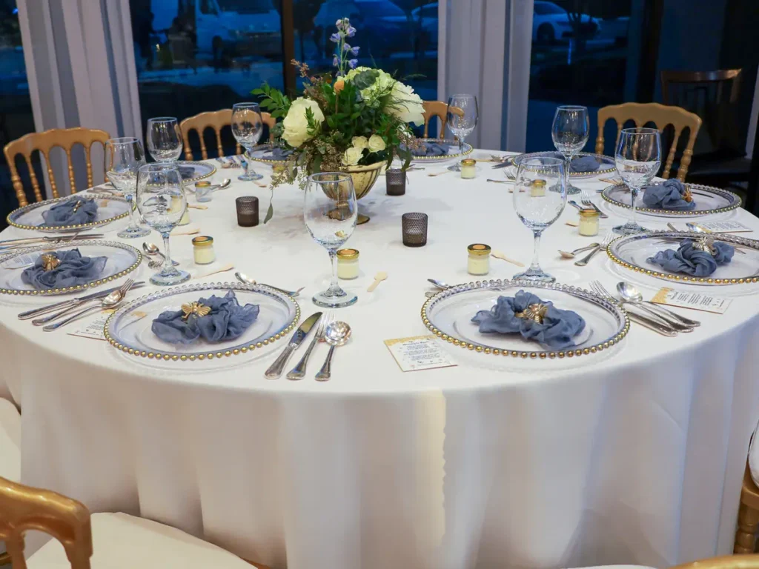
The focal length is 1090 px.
How far from the camera would you say the wine glass located at (330, 225) is? (in feet) Format: JSON
Answer:
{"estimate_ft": 5.8}
Which one's nearer, the glass charger plate located at (485, 295) or the table centerpiece arrangement? Format: JSON
Answer:
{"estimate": "glass charger plate"}
Which one is closer up, the surface at (217, 411) or the dinner knife located at (73, 302)? Format: JSON
Answer:
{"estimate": "surface at (217, 411)"}
How far away from the viewer does the silverware set located at (319, 335) sit? (in feet) Format: JSON
Answer:
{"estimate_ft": 5.6}
ok so the surface at (500, 459) and the surface at (384, 135), which one is further away from the camera in this shot
Format: JSON
Answer:
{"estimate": "surface at (384, 135)"}
